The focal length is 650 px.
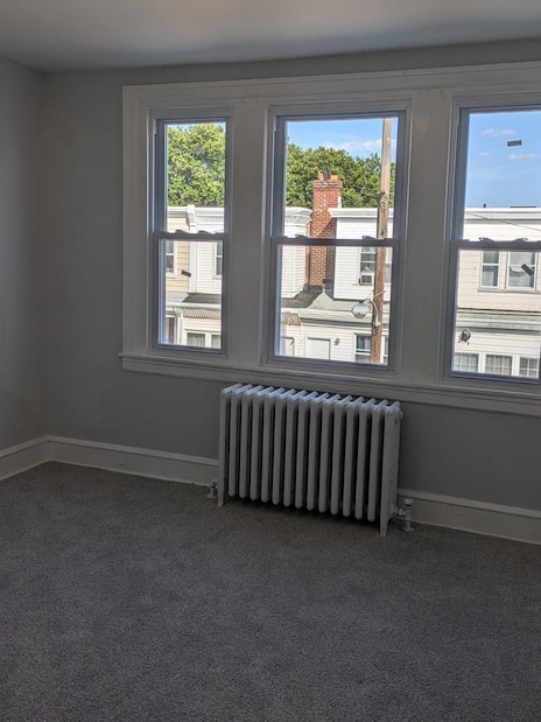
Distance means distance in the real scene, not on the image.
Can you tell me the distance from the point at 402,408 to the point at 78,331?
7.44 feet

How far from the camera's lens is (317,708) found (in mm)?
2227

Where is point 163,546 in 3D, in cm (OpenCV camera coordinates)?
(-55, 95, 340)

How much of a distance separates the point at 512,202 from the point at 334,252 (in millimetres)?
1030

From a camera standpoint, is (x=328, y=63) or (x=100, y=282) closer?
(x=328, y=63)

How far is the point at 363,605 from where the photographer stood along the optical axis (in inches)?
114

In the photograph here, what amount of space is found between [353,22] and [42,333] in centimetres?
287

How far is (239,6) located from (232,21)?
0.22 meters

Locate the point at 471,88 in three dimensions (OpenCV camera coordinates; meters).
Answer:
(1.07, -1.45, 3.39)

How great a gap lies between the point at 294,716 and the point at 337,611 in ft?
2.28

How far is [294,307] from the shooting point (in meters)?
4.03

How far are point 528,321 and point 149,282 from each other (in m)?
2.36

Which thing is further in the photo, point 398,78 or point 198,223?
point 198,223

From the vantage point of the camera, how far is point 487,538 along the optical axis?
3.61 metres

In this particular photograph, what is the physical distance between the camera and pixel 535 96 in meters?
3.31

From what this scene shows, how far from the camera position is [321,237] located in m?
3.89

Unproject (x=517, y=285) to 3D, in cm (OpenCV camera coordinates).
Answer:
(134, -41, 351)

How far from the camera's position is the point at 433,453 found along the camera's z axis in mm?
3735

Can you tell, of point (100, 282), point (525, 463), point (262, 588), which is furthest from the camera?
point (100, 282)

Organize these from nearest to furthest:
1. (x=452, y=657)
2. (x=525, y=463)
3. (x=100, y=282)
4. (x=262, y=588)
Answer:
(x=452, y=657) < (x=262, y=588) < (x=525, y=463) < (x=100, y=282)

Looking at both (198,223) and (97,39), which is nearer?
(97,39)

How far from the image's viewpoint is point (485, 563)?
3.30 m

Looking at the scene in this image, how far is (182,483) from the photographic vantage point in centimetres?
430
